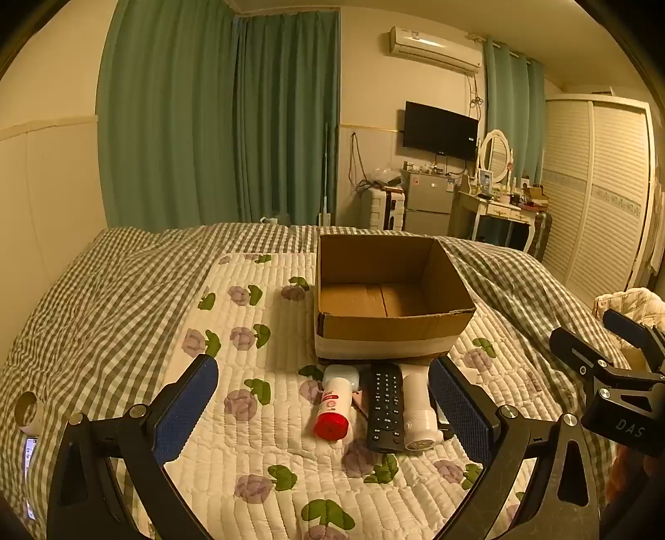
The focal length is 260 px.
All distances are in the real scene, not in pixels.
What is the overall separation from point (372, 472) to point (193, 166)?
5.301ft

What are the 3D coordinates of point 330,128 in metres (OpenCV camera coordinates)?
(0.067, -1.322, 1.893)

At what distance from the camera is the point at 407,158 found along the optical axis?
1929mm

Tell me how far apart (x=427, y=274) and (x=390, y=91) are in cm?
205.9

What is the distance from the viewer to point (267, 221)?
5.462 ft

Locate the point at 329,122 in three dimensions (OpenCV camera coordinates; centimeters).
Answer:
(5.7, -137.9, 187.3)

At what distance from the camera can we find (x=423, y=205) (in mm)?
1782

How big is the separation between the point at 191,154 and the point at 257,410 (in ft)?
4.945

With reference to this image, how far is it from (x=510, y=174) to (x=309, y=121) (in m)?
1.940

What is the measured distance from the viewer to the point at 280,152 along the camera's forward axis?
6.522 feet

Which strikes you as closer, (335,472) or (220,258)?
(335,472)

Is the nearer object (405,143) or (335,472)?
(335,472)

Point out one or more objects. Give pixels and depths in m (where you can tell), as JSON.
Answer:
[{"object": "red cap", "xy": [332, 426], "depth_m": 0.233}, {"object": "lit phone", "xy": [31, 457]}, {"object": "cardboard tube", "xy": [27, 411]}, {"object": "black remote", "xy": [387, 409], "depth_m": 0.255}]

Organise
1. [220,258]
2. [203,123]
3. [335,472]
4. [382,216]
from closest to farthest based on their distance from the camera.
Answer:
[335,472] < [220,258] < [203,123] < [382,216]

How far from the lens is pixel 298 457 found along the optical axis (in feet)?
0.744

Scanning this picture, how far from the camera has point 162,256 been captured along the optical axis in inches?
18.38

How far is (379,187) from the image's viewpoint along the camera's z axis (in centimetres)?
180.1

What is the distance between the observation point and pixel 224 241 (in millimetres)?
599
